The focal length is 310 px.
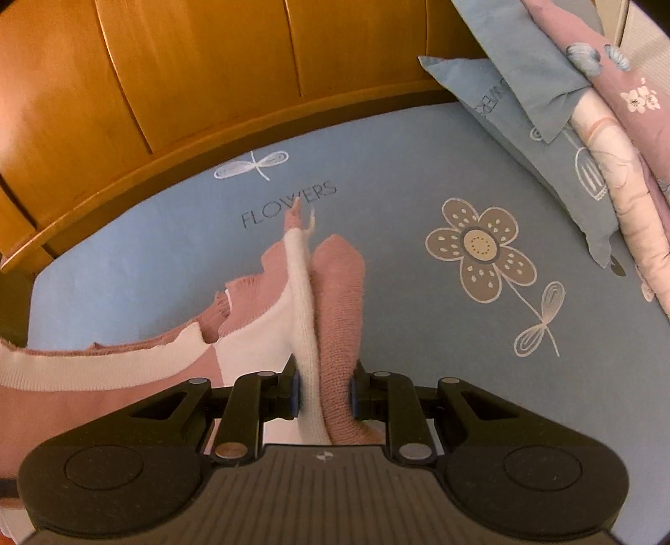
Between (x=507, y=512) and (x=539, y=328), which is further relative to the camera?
(x=539, y=328)

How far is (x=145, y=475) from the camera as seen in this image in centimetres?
4.6

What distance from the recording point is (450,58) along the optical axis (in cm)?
45.4

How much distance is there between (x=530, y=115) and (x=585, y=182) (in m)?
0.14

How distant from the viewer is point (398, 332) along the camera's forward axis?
13.27 inches

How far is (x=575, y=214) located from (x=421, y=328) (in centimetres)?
32.5

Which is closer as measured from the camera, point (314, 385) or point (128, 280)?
point (314, 385)

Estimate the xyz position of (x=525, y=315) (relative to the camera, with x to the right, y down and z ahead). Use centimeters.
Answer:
(24.3, 3.3, 32.8)

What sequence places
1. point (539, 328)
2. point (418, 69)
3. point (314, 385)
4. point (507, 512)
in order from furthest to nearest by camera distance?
point (418, 69)
point (539, 328)
point (314, 385)
point (507, 512)

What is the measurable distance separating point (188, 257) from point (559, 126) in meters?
0.60

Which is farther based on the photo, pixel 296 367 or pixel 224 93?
pixel 224 93

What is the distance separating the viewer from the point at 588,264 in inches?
13.70

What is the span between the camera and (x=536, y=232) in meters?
0.38

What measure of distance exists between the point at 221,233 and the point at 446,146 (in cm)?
40.0

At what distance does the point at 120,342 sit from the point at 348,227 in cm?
36.1

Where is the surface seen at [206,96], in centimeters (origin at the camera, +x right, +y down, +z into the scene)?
(-18.5, -29.2, 38.2)

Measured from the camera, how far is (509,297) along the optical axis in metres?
0.34

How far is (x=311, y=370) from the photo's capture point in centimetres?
11.7

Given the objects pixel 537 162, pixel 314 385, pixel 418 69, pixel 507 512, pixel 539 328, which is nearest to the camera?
pixel 507 512

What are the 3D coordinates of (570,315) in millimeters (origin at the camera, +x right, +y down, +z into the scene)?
(320, 35, 319)

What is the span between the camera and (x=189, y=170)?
18.10 inches

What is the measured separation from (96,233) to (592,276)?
0.85 meters

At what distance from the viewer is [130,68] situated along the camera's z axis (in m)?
0.29
